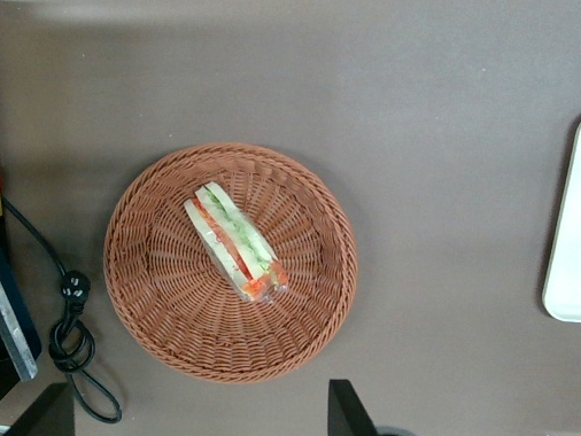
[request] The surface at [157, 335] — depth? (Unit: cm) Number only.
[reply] 54.5
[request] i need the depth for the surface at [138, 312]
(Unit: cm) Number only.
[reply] 53.7
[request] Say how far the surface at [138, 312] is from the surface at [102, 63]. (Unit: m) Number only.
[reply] 0.302
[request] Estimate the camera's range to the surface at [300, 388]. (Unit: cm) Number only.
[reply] 60.8
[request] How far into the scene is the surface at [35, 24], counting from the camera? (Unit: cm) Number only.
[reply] 49.9
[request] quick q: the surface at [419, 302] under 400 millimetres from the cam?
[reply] no
